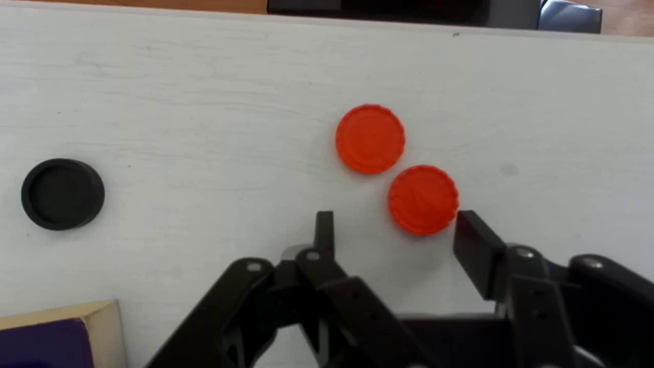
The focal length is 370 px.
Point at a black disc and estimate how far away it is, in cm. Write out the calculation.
Location: (62, 196)
Opposite edges: (62, 158), (62, 229)
Size in the image = 229 − 158 = 71 px
True size ≈ 3.1 cm
Depth = focal length × true size / size in the image = 370 × 3.1 / 71 = 16.2 cm
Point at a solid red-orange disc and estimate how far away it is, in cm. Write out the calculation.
Location: (423, 193)
Opposite edges: (400, 226), (446, 173)
Size in the image = √((446 − 400)² + (226 − 173)²) = 70 px
True size ≈ 3.2 cm
Depth = focal length × true size / size in the image = 370 × 3.2 / 70 = 16.9 cm
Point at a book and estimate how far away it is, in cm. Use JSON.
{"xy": [69, 336], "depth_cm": 13.8}
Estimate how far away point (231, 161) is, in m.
0.170
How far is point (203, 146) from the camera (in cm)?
17.0
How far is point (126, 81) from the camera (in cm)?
17.0
